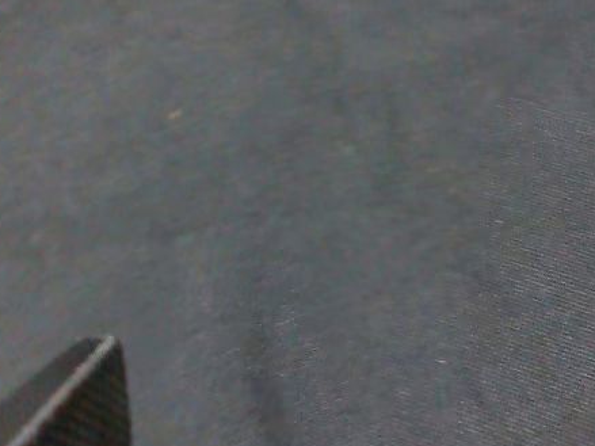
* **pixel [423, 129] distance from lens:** 37.2 cm
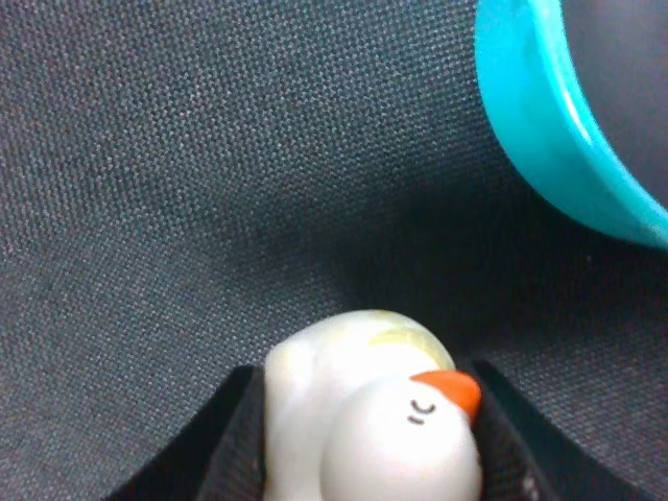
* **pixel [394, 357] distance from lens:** 10.6 cm
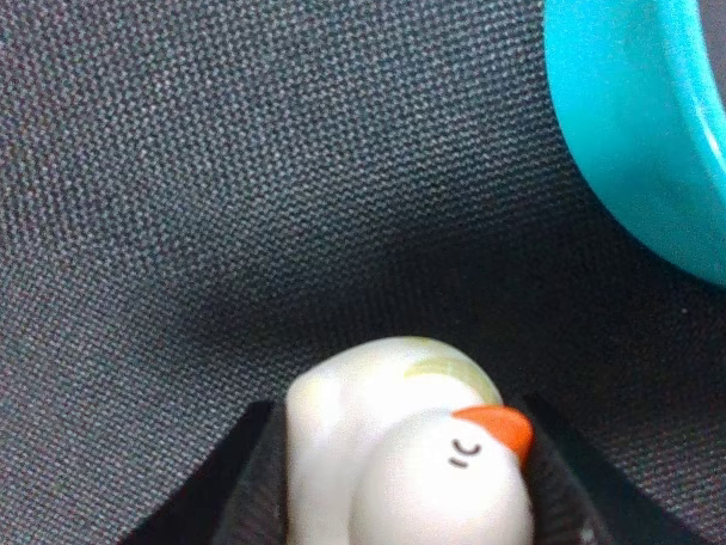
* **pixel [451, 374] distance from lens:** 10.9 cm
